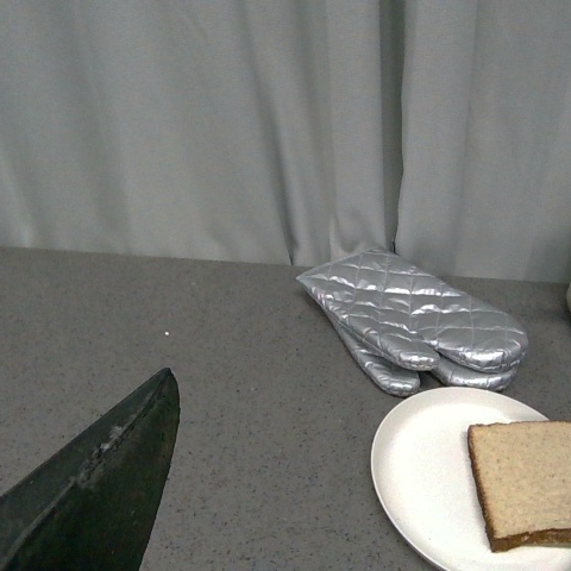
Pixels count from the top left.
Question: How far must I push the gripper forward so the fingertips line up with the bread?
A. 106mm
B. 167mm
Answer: B

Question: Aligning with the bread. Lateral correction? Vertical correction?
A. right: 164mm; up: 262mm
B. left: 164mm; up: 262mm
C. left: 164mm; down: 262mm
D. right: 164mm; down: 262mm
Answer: D

